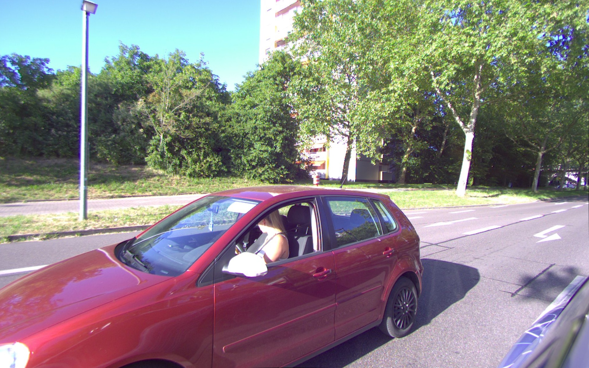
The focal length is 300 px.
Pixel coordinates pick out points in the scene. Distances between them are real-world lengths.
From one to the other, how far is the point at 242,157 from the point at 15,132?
1294 cm

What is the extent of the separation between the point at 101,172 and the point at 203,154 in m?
6.16

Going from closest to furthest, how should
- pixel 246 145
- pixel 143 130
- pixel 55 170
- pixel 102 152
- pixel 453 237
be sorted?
1. pixel 453 237
2. pixel 55 170
3. pixel 102 152
4. pixel 143 130
5. pixel 246 145

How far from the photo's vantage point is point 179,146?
20.1 m

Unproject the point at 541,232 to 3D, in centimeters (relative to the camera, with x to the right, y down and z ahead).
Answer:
(764, 152, 925)

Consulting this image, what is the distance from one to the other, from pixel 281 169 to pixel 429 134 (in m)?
26.8

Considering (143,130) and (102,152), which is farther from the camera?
(143,130)

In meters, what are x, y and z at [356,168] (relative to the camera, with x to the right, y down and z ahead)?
(9.74, -1.69, 44.92)

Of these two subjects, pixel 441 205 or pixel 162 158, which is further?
pixel 162 158

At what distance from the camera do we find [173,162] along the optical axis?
1930cm

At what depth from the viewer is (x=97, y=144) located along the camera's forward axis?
18304 mm

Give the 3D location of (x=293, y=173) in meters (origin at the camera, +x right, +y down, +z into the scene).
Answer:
(0.22, -0.58, 24.66)

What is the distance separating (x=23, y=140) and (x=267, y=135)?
14.1 m

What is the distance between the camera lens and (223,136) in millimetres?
21858

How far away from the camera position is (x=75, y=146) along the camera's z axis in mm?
18099

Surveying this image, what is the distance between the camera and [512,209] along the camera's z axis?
54.4 ft

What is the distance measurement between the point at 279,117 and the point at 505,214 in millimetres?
15519

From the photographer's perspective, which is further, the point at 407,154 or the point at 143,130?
the point at 407,154

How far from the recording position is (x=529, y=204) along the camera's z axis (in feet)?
67.2

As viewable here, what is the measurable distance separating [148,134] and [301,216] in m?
19.1

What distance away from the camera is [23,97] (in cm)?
1659

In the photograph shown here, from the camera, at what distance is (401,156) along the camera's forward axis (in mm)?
40878

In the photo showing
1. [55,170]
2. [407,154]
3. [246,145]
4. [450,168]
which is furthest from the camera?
[450,168]
